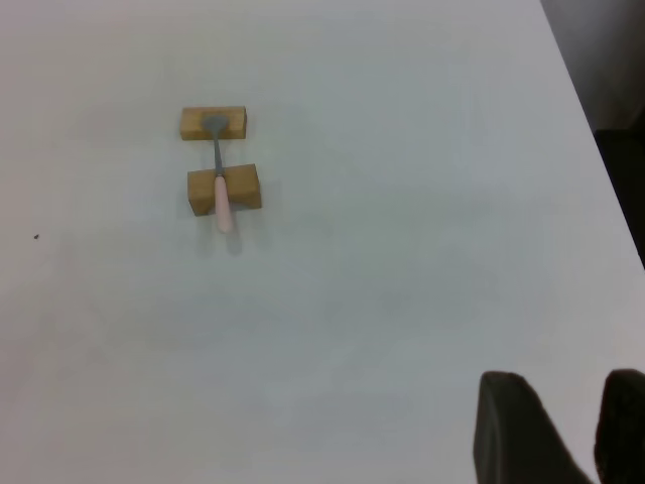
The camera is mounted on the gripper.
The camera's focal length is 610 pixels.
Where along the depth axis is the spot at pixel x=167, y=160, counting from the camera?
566 mm.

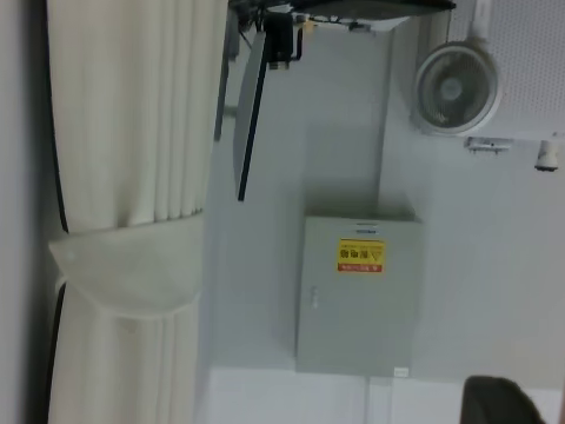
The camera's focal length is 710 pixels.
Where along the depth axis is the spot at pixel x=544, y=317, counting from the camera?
3064 mm.

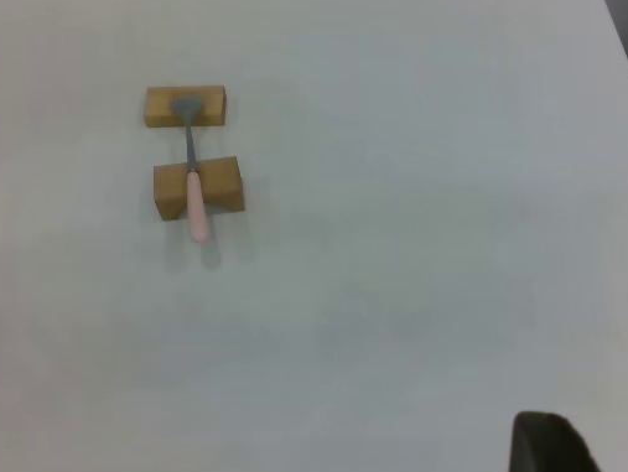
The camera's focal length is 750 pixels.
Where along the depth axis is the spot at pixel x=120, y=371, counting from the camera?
480 mm.

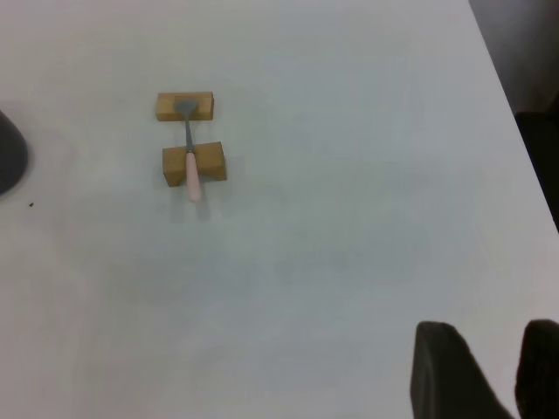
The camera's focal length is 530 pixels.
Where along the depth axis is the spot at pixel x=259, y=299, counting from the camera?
478 mm.

